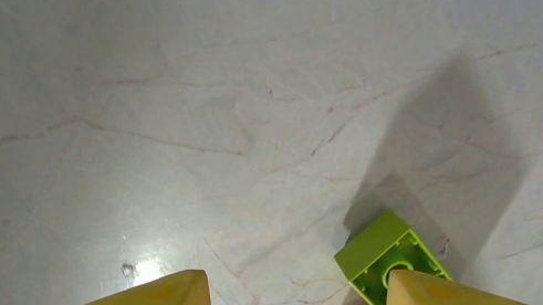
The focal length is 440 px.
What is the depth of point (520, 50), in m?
0.18
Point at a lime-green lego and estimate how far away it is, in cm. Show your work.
Position in the image: (387, 244)
Opposite edges: (359, 293), (422, 242)
Apparent size = √((422 − 359)² + (293 − 242)²) = 81 px
Actual size ≈ 3.1 cm
Depth = focal length × actual size / apparent size = 440 × 3.1 / 81 = 16.8 cm
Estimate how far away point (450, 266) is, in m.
0.20
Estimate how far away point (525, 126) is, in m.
0.19
